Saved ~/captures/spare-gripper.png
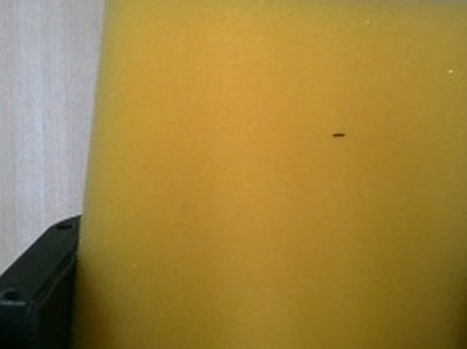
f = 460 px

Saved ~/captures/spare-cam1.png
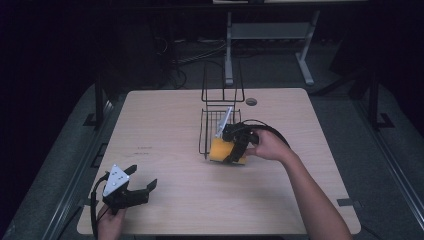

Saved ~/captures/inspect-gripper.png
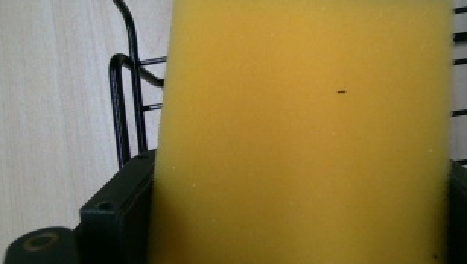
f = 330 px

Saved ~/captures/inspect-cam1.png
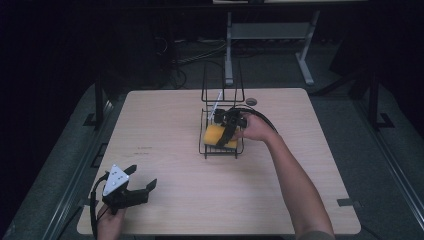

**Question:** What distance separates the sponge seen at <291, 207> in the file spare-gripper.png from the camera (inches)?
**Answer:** 2.9 inches

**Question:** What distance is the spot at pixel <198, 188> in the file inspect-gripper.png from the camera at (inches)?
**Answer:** 3.0 inches

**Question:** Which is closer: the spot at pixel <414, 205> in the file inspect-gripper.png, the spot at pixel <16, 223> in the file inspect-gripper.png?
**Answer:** The spot at pixel <414, 205> in the file inspect-gripper.png

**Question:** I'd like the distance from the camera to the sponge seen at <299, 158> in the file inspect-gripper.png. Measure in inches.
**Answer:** 2.9 inches

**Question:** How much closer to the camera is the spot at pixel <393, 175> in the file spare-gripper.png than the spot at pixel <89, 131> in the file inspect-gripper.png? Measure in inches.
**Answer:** 3.5 inches

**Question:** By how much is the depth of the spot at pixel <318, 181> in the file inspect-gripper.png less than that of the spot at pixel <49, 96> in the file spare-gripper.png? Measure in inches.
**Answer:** 4.0 inches

